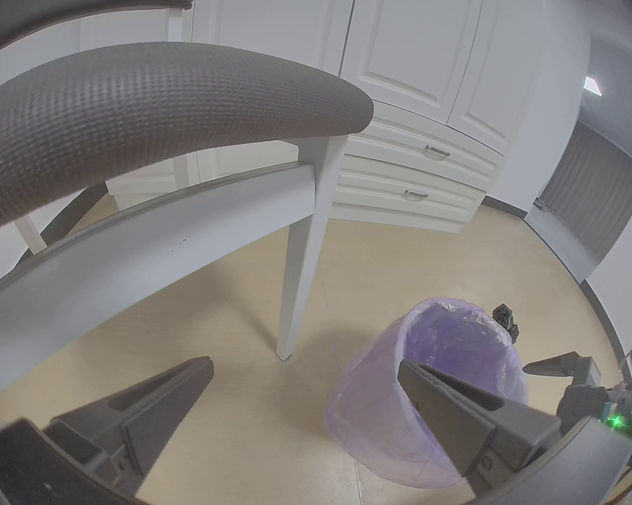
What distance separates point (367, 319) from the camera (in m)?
0.505

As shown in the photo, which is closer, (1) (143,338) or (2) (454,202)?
(1) (143,338)

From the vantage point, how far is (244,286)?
508 mm

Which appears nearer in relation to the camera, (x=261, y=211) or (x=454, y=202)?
(x=261, y=211)

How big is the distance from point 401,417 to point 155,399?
201 millimetres

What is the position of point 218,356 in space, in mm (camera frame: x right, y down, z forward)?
(-199, 212, 363)

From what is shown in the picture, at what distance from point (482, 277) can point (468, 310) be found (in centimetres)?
67.8

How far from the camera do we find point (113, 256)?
0.193 ft

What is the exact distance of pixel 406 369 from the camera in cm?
8.2

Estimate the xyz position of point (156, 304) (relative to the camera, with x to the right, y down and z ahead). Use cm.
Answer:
(-38.9, 12.5, 40.9)

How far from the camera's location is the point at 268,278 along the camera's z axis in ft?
1.779

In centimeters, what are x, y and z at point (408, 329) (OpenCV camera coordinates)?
(11.3, 9.1, 22.9)

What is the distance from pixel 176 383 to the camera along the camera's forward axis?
59mm

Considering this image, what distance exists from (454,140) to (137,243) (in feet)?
2.917

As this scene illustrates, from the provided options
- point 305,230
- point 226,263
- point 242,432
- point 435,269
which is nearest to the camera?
point 305,230

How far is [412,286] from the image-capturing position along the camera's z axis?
2.042 ft

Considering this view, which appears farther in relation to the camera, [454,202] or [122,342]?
[454,202]

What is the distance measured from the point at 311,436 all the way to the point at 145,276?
392 millimetres

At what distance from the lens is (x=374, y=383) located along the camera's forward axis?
0.193 m

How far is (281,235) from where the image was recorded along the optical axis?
2.279 ft

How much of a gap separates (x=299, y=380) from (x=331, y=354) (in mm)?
91

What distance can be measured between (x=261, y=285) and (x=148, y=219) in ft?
1.541

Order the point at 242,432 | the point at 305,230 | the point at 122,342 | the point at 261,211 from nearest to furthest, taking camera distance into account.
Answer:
1. the point at 261,211
2. the point at 305,230
3. the point at 242,432
4. the point at 122,342
